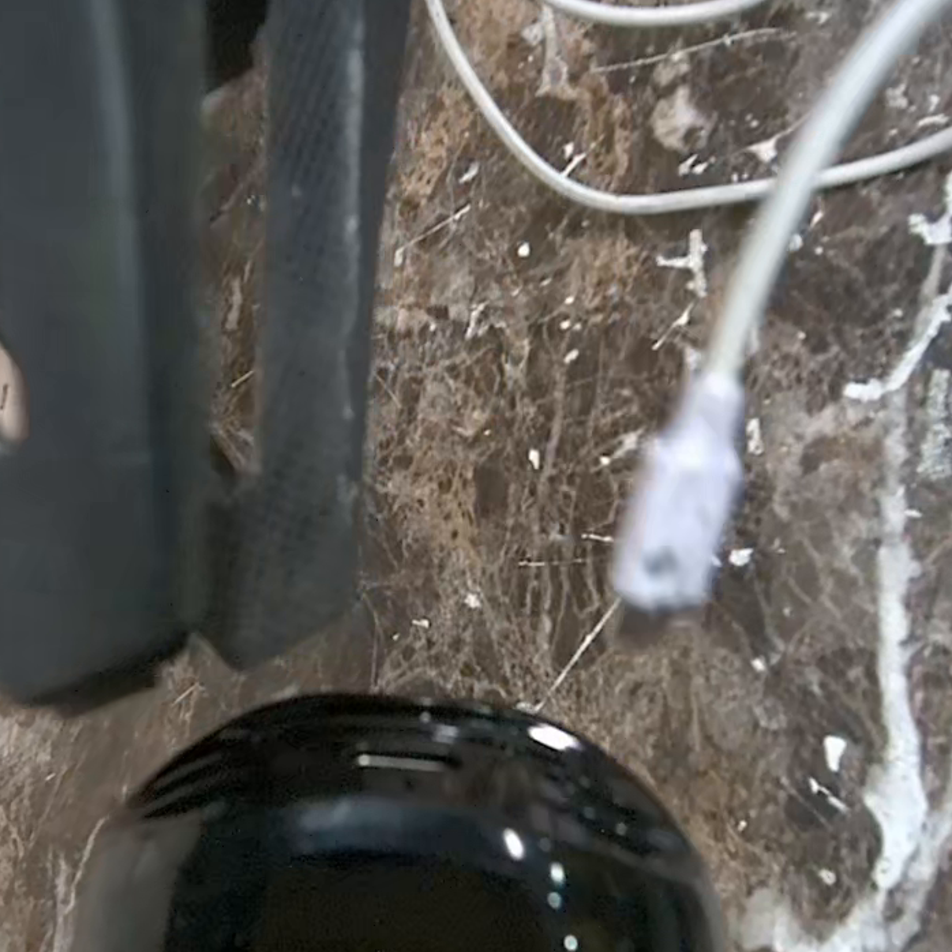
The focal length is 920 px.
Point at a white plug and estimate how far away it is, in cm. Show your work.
Position in the image: (690, 463)
Edge pixels: (648, 610), (722, 376)
Size in the image = sqrt((722 - 648)^2 + (610 - 376)^2) = 245 px
True size: about 4.9 cm
Distance from the camera = focal length * true size / size in the image = 920 * 4.9 / 245 = 18.4 cm
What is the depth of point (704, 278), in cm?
20.4
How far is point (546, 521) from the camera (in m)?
0.209
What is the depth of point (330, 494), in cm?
8.7
